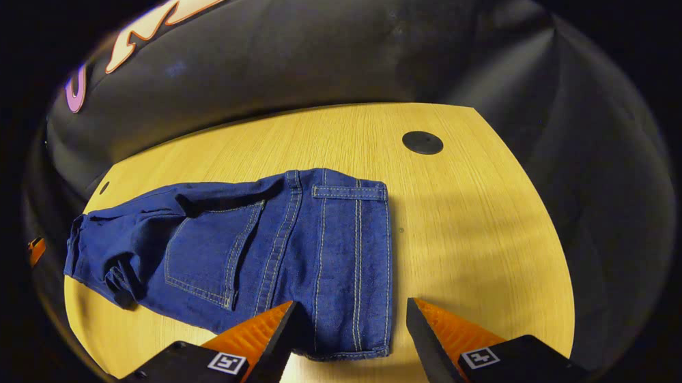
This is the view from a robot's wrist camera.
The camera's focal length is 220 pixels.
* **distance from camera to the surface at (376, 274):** 0.153 meters
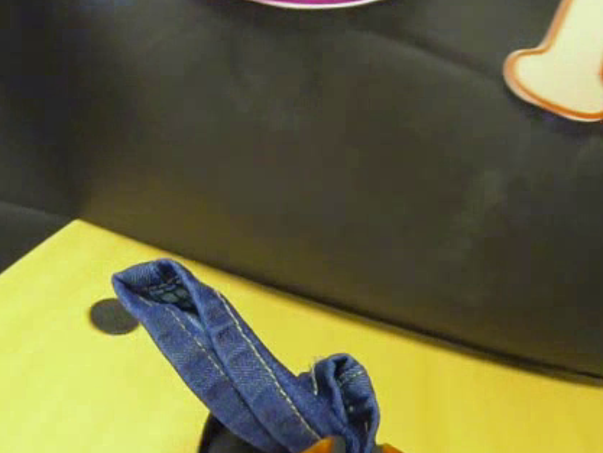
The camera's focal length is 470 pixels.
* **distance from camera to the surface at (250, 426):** 0.149 meters
